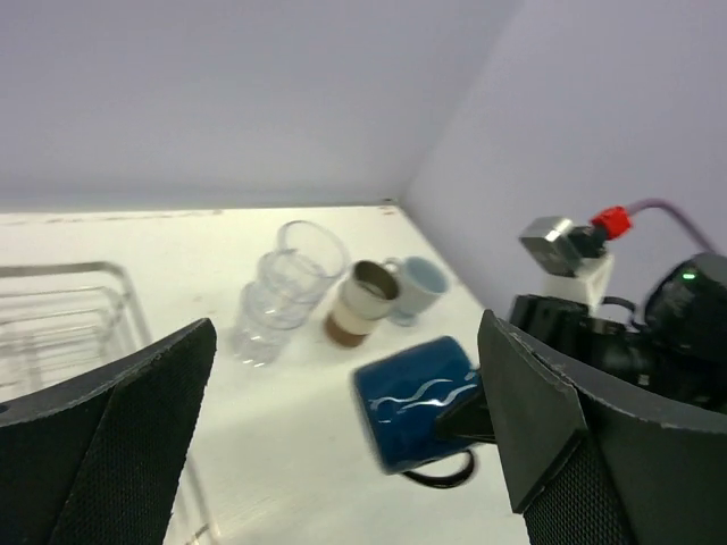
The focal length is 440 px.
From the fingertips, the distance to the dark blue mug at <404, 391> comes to 17.9 centimeters.
